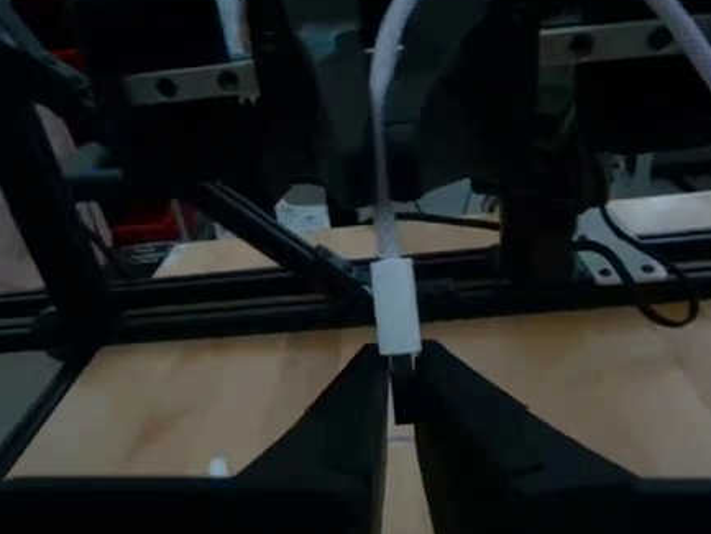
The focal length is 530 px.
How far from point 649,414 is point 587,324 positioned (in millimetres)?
89

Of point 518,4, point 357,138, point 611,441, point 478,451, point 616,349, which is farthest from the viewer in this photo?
point 616,349

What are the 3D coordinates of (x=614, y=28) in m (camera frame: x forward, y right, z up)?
(0.154, 0.075, 0.069)

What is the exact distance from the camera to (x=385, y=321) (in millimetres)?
98

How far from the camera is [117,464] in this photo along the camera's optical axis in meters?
0.325

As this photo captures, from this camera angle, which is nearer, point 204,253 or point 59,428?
point 59,428

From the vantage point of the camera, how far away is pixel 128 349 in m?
0.428

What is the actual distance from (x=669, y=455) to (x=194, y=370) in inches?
12.16

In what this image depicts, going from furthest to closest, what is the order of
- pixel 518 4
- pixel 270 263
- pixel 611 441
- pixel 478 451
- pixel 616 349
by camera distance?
pixel 270 263 > pixel 616 349 > pixel 611 441 > pixel 518 4 > pixel 478 451

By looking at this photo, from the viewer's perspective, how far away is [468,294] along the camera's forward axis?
40.9 centimetres

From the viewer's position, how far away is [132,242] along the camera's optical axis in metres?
2.078

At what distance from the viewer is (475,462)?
0.064 meters

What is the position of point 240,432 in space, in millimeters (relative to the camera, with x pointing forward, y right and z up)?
(336, -73, -106)

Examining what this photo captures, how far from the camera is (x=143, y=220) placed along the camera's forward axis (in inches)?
82.42

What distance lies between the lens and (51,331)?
16.80 inches

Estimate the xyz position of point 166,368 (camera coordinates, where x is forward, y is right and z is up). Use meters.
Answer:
(0.401, -0.144, -0.078)

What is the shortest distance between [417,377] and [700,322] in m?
0.360

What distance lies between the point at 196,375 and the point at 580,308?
0.952ft

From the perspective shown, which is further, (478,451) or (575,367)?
(575,367)

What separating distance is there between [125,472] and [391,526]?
6.58 inches

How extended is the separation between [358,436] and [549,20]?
13.7 centimetres

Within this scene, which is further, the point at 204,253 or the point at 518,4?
the point at 204,253

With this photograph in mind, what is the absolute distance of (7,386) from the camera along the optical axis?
0.407m
